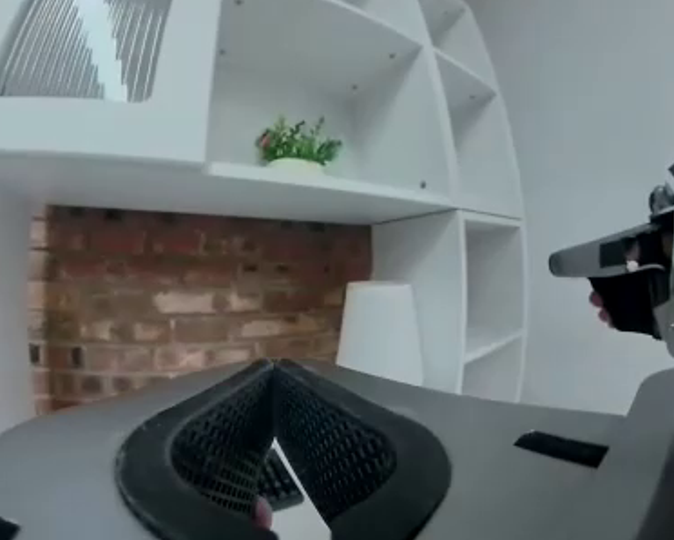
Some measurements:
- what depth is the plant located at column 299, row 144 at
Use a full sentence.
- The plant located at column 299, row 144 sits 44.9 cm from the camera.
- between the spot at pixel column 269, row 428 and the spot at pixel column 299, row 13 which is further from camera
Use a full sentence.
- Of the spot at pixel column 269, row 428 and the spot at pixel column 299, row 13, the more remote from the camera is the spot at pixel column 299, row 13.
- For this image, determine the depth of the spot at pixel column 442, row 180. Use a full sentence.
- From the viewpoint of this photo, the spot at pixel column 442, row 180 is 45.3 cm away.
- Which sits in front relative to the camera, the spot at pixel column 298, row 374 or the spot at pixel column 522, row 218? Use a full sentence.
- Depth-wise, of the spot at pixel column 298, row 374 and the spot at pixel column 522, row 218, the nearer is the spot at pixel column 298, row 374.
